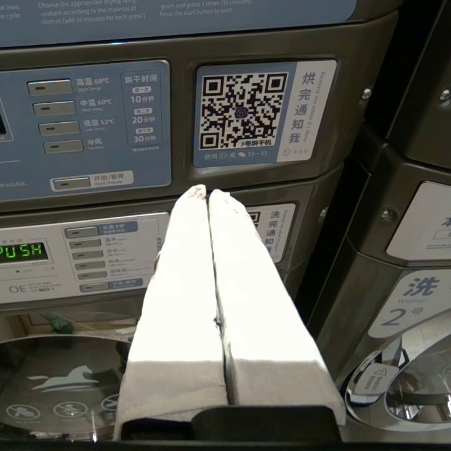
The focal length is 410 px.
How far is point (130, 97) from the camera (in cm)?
28.4
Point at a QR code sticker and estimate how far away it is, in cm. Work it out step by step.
Location: (242, 96)
Opposite edges: (200, 111), (281, 111)
Size in the image = 281 − 200 = 81 px
Physical size ≈ 6.4 cm
Depth = focal length × physical size ÷ size in the image = 410 × 6.4 ÷ 81 = 32.4 cm
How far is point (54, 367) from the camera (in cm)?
59.4
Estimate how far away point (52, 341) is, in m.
0.54
